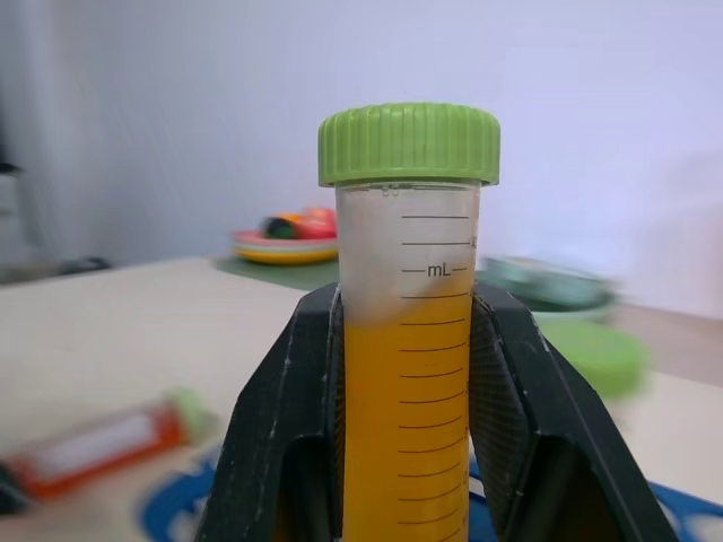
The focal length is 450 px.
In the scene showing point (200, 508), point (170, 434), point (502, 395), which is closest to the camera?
point (502, 395)

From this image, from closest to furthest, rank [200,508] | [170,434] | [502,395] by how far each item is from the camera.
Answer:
[502,395]
[200,508]
[170,434]

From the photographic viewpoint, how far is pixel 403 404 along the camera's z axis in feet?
0.263

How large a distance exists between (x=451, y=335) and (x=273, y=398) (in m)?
0.033

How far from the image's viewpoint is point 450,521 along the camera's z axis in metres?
0.087

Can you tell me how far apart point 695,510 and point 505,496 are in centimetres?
18.5

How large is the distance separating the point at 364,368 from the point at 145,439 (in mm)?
225

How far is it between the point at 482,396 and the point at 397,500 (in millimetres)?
27

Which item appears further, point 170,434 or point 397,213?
point 170,434

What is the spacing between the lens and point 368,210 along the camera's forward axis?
0.253ft

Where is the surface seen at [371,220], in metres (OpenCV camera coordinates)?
(0.003, -0.009, 0.077)

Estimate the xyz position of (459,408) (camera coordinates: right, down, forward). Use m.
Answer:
(0.019, 0.026, 0.083)

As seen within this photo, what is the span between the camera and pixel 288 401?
6.2cm

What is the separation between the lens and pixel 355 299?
0.082 m

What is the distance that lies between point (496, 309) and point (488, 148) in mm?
28

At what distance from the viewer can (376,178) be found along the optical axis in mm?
74

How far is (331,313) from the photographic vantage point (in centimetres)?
8.0

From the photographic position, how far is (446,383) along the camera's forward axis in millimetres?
80

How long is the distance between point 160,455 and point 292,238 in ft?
1.736

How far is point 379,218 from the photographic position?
0.251 feet

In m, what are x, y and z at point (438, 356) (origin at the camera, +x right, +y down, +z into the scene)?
(0.015, 0.015, 0.079)

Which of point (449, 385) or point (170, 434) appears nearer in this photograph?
point (449, 385)

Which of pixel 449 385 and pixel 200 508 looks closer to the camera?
pixel 449 385
